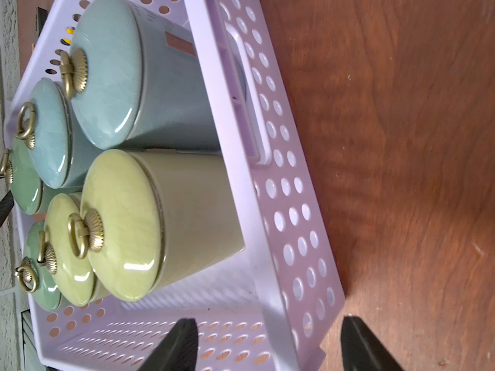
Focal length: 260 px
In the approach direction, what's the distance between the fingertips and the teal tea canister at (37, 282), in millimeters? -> 97 millimeters
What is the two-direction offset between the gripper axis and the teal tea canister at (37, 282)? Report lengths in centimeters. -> 19.9 centimeters to the left, then 7.7 centimeters down
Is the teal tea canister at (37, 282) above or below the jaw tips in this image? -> above
